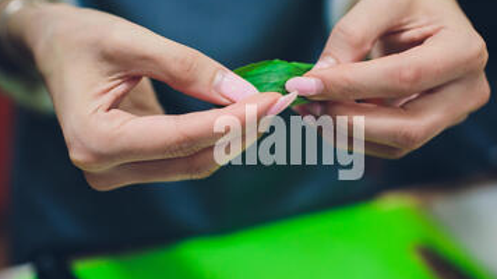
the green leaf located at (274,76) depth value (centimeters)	42.5
